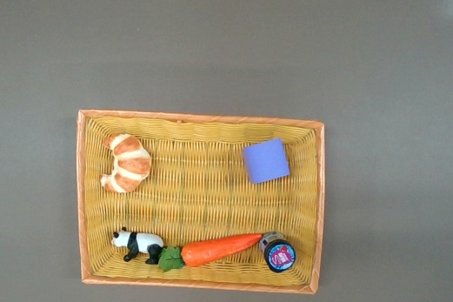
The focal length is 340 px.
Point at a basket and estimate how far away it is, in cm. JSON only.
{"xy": [198, 196], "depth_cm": 60.4}
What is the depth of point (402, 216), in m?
0.612
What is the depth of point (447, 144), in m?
0.601
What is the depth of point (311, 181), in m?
0.558
